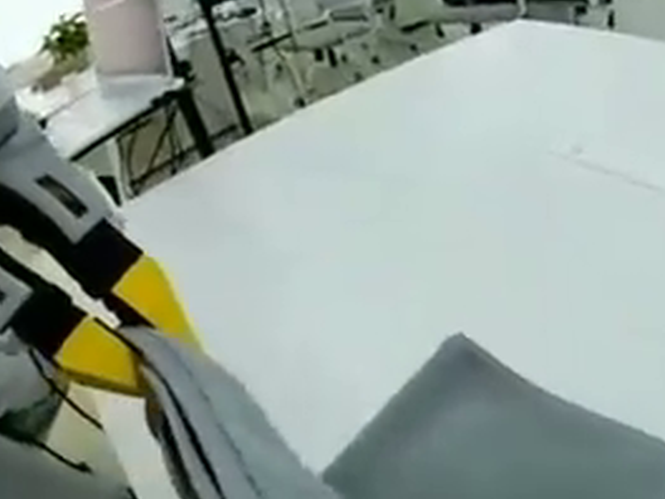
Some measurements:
Operator: What's the range from the camera to pixel [301, 122]? Roughly is fine.
Robot: 89 centimeters
Operator: Based on this photo, what's the distance between pixel [426, 200] and pixel [562, 485]? Roughly is fine.
Robot: 36 centimeters
Operator: How far does the camera sit from pixel [426, 200]? Roughly is fine.
Robot: 59 centimeters
Operator: Is pixel [562, 485] farther from the camera than pixel [477, 139], or is it the other way around?
Robot: pixel [477, 139]
Operator: What's the depth to pixel [646, 351]? Roughly is fine.
Robot: 35 centimeters
Operator: Compared with pixel [658, 102], is pixel [588, 185] closer to the camera? Return a boolean.
Robot: true
Operator: Kindly provide the distance between pixel [658, 102] and pixel [301, 122]. Roughly is fine.
Robot: 59 centimeters
